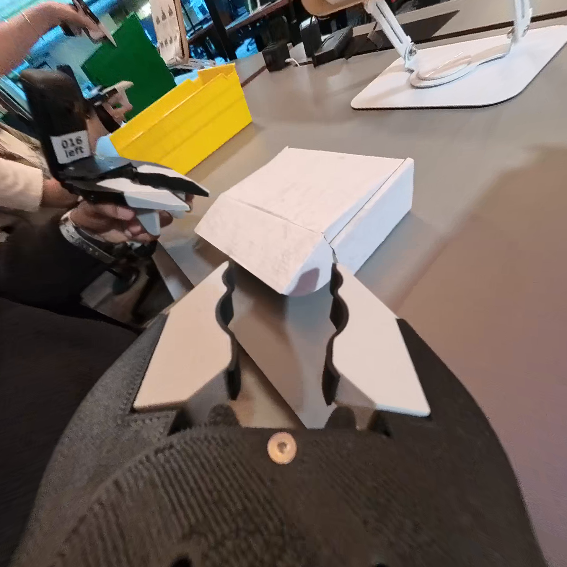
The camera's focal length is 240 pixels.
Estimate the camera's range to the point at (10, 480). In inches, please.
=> Approximately 6.3 inches.
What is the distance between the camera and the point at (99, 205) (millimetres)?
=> I'd estimate 268 millimetres.
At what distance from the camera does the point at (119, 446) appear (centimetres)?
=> About 5.4 centimetres from the camera.
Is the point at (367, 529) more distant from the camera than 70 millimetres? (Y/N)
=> N
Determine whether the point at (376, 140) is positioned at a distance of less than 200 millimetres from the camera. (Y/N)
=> N
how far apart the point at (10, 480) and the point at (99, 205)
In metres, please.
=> It comes to 0.246 metres.
